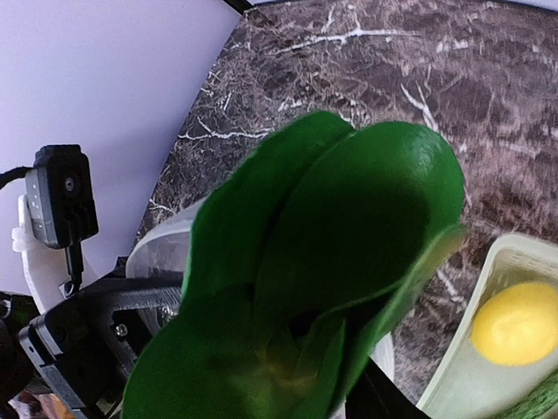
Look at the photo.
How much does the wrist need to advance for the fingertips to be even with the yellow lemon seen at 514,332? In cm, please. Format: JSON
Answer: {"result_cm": 4.1}
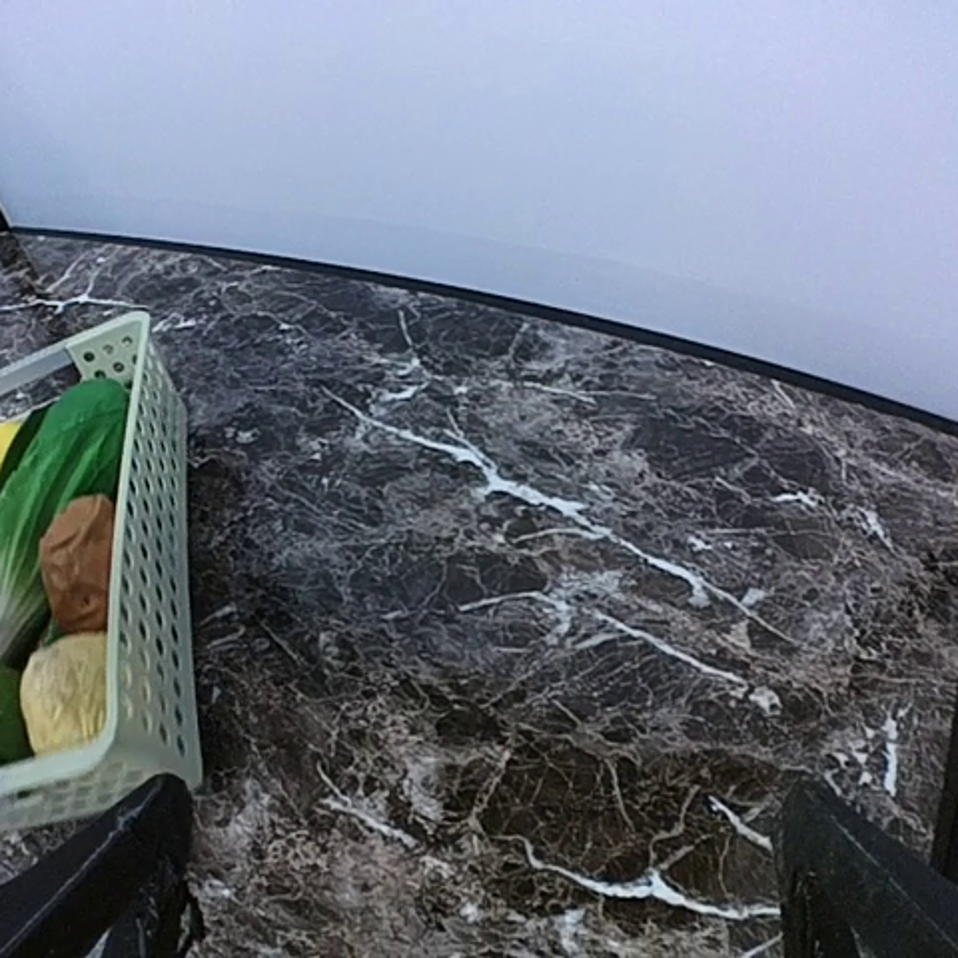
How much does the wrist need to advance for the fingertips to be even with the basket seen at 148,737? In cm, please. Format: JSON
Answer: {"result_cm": 10.5}
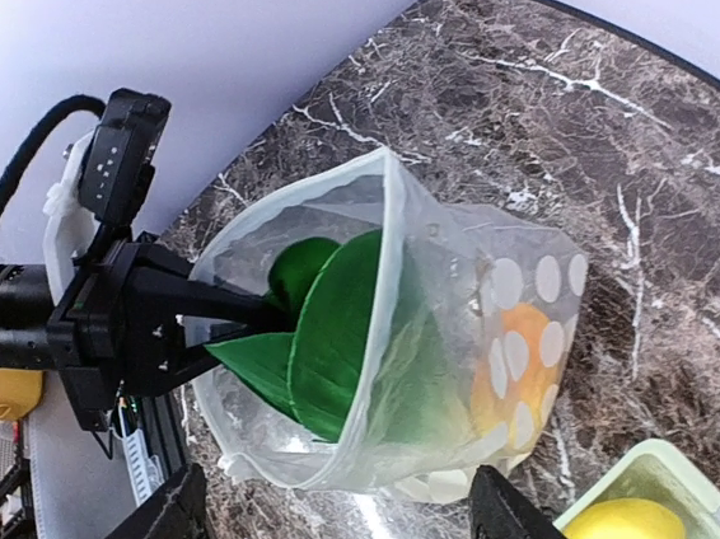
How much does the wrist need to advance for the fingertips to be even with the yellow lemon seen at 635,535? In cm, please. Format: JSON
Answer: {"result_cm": 3.3}
